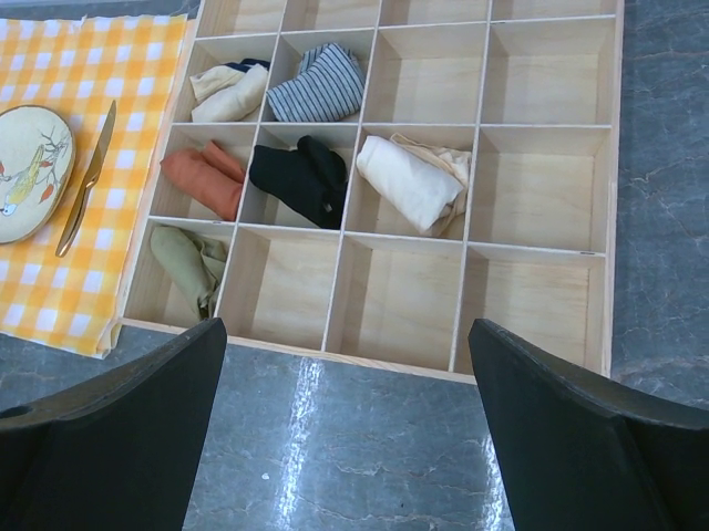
(1) Does the point at column 227, row 188 lie beyond 0.7 metres of the camera?
A) No
B) Yes
Solution: A) No
(2) What's the distance to the point at column 266, row 467 from the camera position?
A) 1.427 metres
B) 0.412 metres
C) 0.943 metres
D) 0.624 metres
Solution: B) 0.412 metres
(3) The point at column 628, row 478 or the point at column 135, row 217, farther from camera?
A) the point at column 628, row 478
B) the point at column 135, row 217
Solution: B) the point at column 135, row 217
